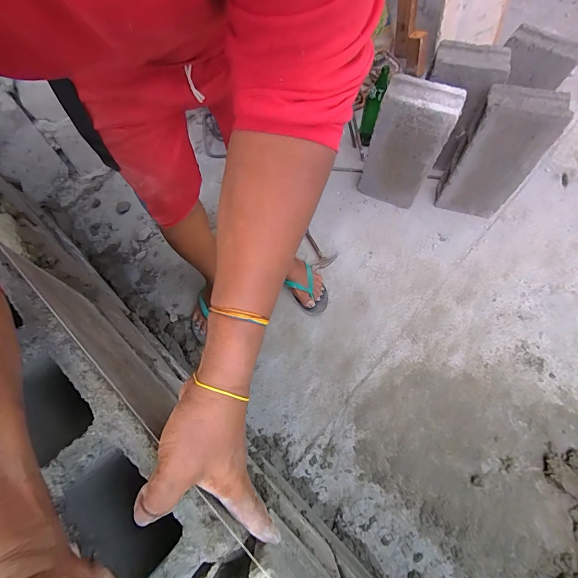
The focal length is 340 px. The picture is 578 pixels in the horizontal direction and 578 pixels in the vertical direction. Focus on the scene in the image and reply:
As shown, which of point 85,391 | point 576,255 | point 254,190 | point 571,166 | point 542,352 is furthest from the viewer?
point 571,166

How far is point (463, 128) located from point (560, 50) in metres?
0.297

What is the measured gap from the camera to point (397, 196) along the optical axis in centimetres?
117.8

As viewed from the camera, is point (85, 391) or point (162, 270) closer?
point (85, 391)

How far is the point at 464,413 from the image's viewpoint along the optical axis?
3.146 ft

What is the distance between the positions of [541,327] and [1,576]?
126.8cm

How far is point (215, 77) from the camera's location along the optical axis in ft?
1.761

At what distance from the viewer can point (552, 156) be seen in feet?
4.299

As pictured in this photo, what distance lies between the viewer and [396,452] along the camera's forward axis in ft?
3.008

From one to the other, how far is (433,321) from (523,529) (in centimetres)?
55.3

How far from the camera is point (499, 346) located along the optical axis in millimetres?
1033

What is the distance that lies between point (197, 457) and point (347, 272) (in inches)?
36.95

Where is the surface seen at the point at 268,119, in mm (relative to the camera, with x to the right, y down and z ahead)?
(-16, -128, 257)

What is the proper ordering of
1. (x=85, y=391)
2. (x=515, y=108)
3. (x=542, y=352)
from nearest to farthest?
(x=85, y=391) → (x=515, y=108) → (x=542, y=352)

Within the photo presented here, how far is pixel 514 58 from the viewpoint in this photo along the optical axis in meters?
1.019

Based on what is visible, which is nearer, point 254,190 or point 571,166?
point 254,190

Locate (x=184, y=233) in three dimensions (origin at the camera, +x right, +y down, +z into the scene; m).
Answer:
(-0.252, -0.133, 0.823)

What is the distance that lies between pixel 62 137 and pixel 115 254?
37.7cm

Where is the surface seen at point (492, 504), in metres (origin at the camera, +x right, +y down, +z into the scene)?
(0.514, 0.545, 0.867)

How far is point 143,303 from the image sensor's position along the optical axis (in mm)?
1009

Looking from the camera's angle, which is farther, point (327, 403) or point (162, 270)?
point (162, 270)

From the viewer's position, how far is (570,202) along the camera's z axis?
1.269 metres

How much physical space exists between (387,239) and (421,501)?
2.561 feet
